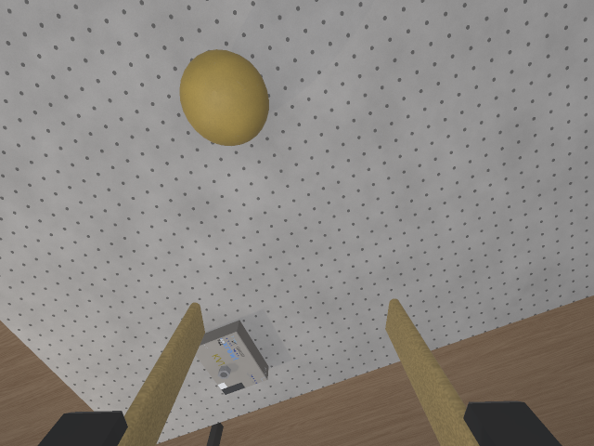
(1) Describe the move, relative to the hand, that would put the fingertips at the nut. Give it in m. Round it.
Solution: 0.08 left, 0.19 down, 0.12 forward
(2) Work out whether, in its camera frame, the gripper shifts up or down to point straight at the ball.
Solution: up
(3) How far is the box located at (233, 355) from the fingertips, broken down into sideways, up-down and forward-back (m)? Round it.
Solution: 0.07 left, 0.17 down, 0.13 forward
